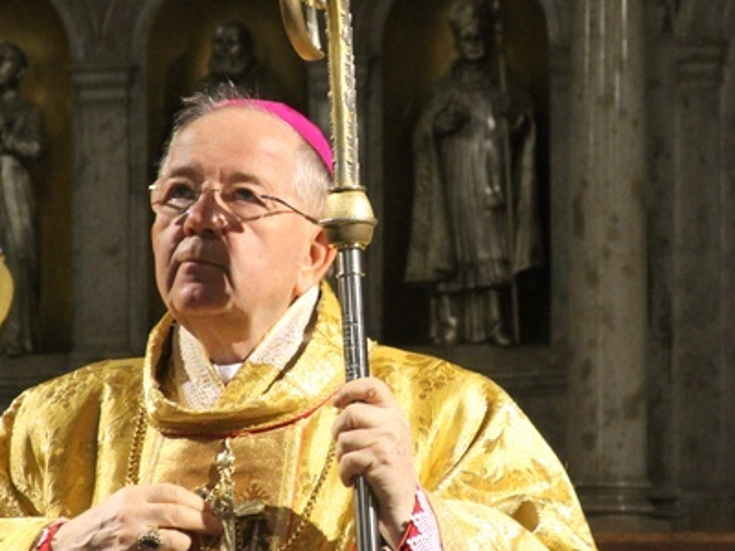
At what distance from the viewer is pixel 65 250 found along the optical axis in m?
12.5

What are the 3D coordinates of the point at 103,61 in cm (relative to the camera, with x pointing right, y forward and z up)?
(-112, 1225, 91)

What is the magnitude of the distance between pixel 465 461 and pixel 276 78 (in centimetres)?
820

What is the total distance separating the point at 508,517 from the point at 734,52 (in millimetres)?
7730

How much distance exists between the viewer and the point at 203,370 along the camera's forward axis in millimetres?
4273

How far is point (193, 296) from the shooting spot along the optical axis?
4.14m

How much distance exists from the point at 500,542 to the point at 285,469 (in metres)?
0.39

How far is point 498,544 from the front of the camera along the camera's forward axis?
13.2 feet

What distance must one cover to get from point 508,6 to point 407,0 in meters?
0.45

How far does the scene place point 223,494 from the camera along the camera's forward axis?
13.4 ft

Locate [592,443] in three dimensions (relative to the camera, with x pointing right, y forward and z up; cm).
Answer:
(86, 1103, -64)

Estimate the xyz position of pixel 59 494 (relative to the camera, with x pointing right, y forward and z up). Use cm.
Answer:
(-46, 430, -33)

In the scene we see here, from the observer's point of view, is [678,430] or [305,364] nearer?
[305,364]

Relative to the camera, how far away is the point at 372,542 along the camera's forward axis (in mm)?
3824

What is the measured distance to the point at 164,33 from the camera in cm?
1244

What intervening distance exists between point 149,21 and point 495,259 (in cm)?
186

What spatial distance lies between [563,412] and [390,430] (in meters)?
7.89

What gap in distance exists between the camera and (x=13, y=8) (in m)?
12.7

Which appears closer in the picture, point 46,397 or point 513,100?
point 46,397

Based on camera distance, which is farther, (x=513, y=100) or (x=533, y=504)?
(x=513, y=100)

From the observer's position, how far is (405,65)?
1222cm
